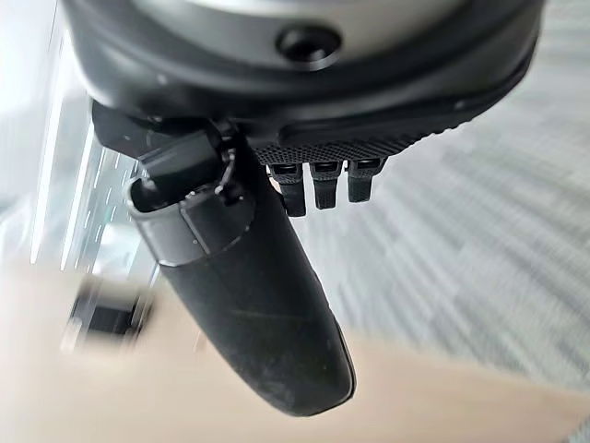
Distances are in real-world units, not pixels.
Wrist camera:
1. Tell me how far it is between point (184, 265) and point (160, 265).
0.5 cm.
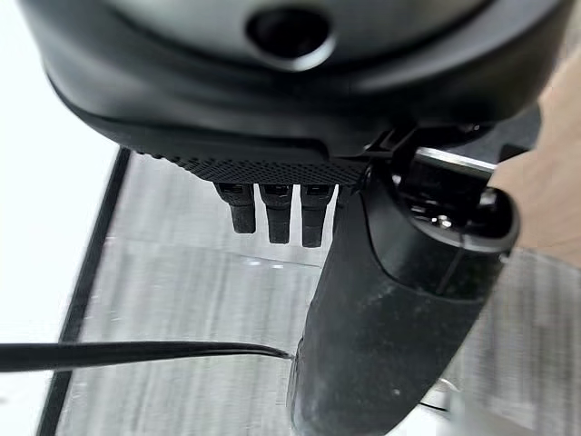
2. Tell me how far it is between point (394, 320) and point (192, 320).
41.3 cm.
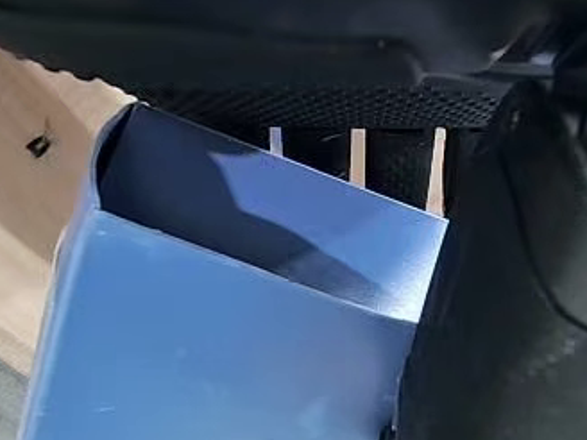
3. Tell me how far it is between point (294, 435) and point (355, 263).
3.3 cm.
